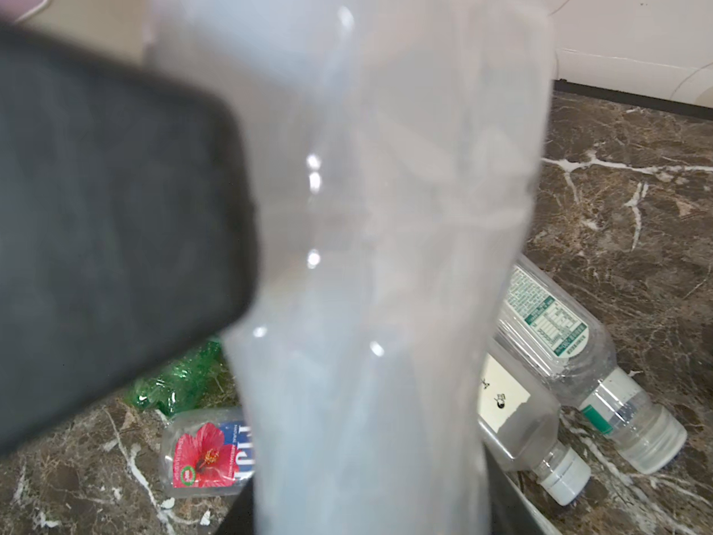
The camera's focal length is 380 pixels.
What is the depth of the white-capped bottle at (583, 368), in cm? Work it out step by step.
Real size ≈ 5.2 cm
Opposite edges: (555, 396), (612, 341)
Apparent size = √((612 − 555)² + (396 − 341)²) = 79 px
Depth = focal length × real size ÷ apparent size = 380 × 5.2 ÷ 79 = 25.0 cm
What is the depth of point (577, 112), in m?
0.42
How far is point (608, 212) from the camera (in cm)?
35.7
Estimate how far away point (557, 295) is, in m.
0.28
